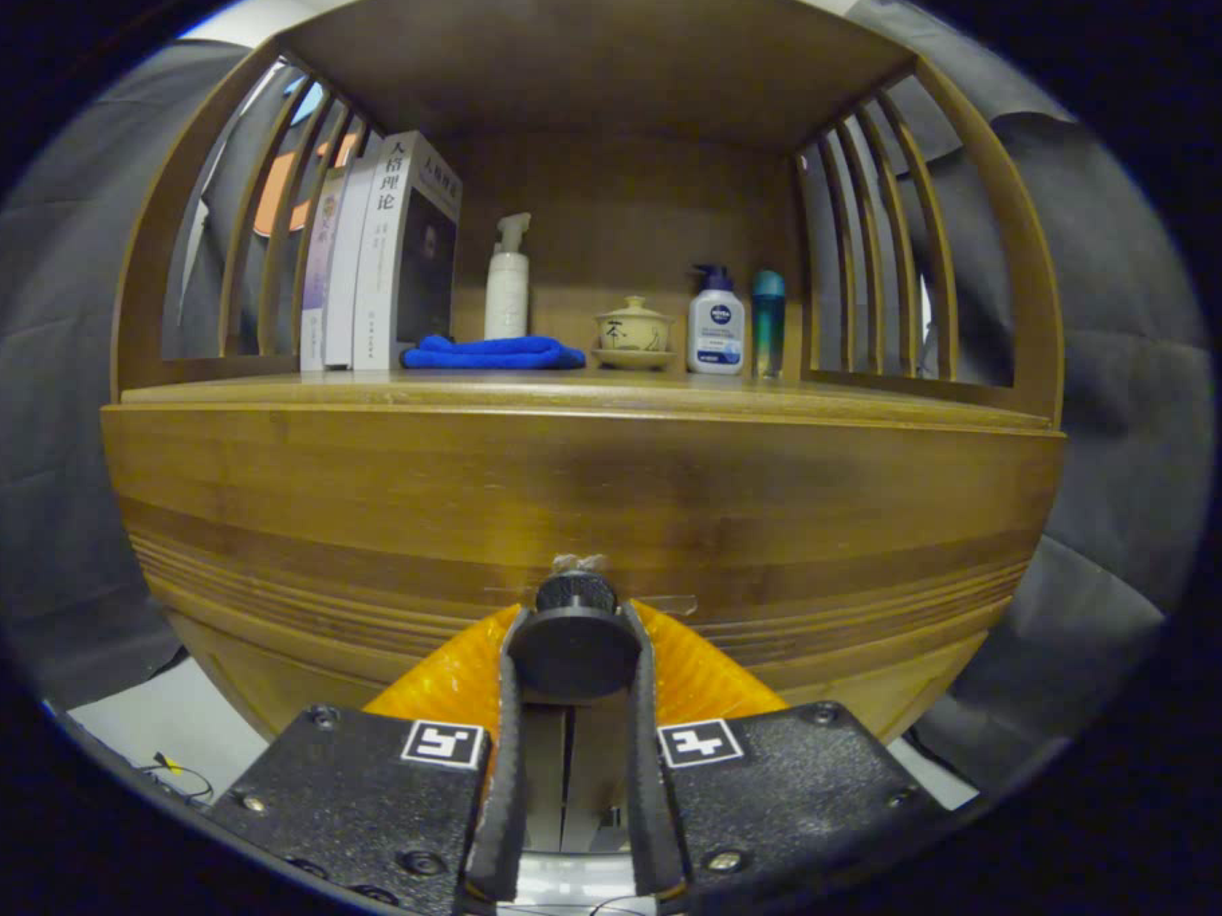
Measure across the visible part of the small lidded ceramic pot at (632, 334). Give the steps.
Actual size ≈ 7.0 cm
Edges: (598, 331), (669, 335)
Apparent size = √((669 − 598)² + (335 − 331)²) = 71 px
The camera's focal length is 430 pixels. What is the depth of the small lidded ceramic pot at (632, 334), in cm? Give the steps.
Distance = focal length × actual size / apparent size = 430 × 7.0 / 71 = 42.4 cm
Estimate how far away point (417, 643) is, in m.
0.147
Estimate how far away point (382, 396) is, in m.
0.141
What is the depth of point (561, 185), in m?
0.437
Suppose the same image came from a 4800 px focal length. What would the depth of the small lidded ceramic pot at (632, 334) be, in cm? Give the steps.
Distance = focal length × actual size / apparent size = 4800 × 7.0 / 71 = 473.2 cm
